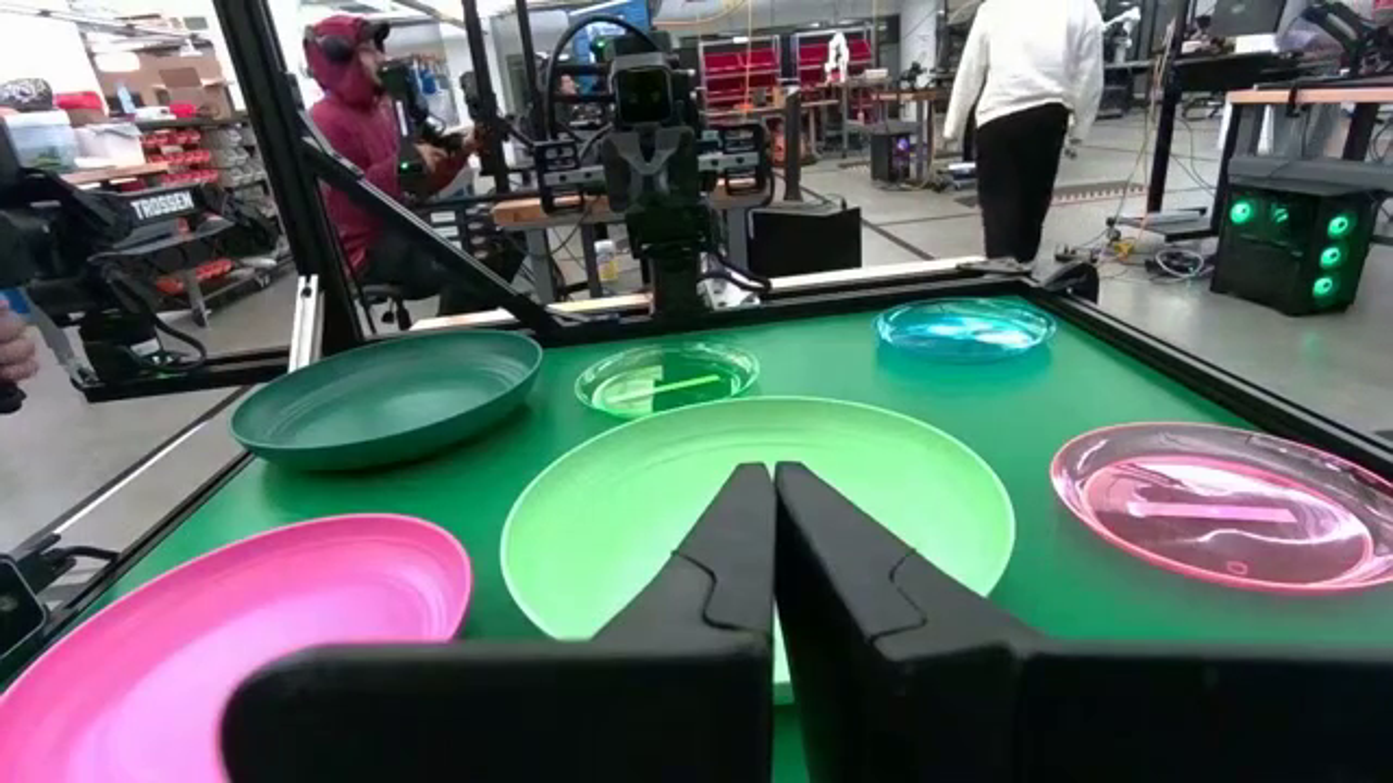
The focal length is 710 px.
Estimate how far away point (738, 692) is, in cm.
3.5
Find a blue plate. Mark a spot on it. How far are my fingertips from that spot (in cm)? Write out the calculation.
Where the fingertips would meet: at (764, 511), depth ≈ 10.9 cm
Blue plate: at (954, 329), depth ≈ 63.2 cm
Forward = object depth − fingertip depth = 63.2 − 10.9 = 52.3 cm
Right of the fingertips ≈ 22.1 cm
Down from the fingertips ≈ -7.3 cm
Distance = √(forward² + right² + down²) = √(52.3² + 22.1² + (-7.3)²) = 57.2 cm
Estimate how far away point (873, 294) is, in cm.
74.5
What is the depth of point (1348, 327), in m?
2.618
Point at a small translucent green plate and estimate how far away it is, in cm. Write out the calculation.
Location: (656, 379)
Opposite edges: (579, 395), (753, 358)
Size in pixels = √((753 − 579)² + (395 − 358)²) = 178 px
Real size ≈ 15.5 cm
Depth = focal length × real size / size in pixels = 710 × 15.5 / 178 = 61.8 cm
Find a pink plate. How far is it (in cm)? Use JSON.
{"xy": [344, 579], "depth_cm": 38.1}
